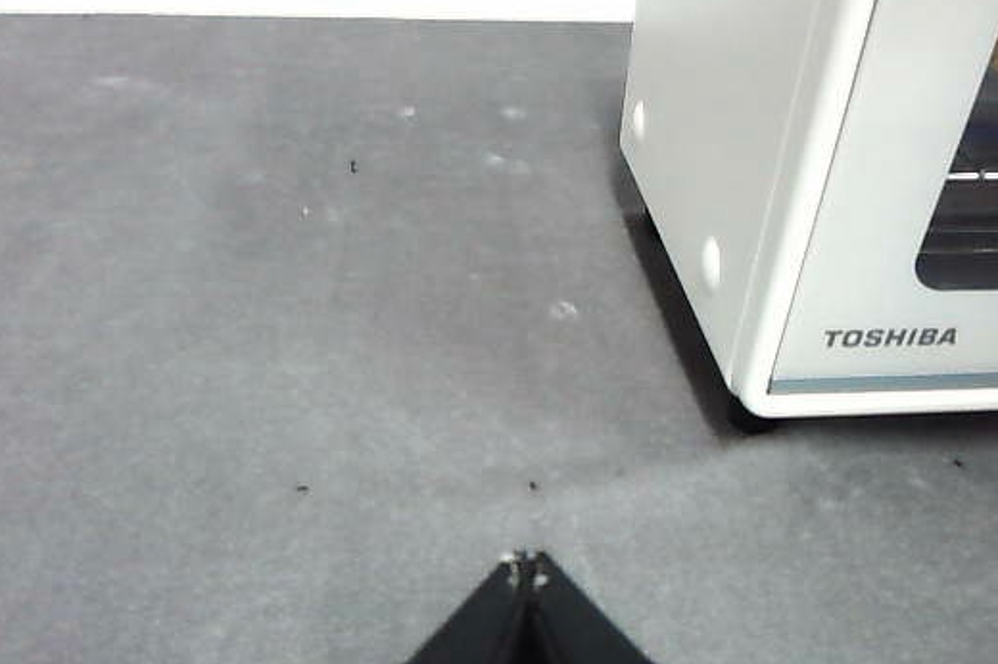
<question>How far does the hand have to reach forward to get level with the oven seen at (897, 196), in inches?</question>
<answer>Approximately 4.9 inches.</answer>
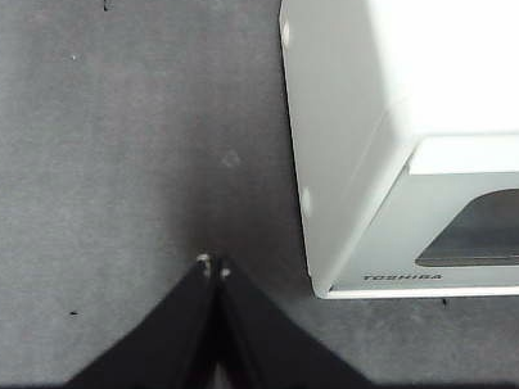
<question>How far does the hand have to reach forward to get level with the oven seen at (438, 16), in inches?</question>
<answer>Approximately 3.5 inches.</answer>
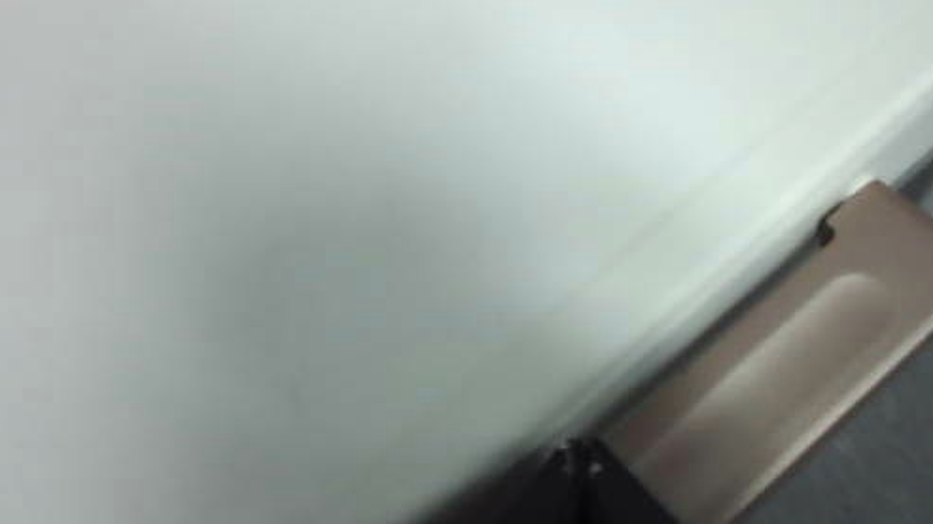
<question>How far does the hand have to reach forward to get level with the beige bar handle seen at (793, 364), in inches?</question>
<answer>Approximately 0.6 inches.</answer>
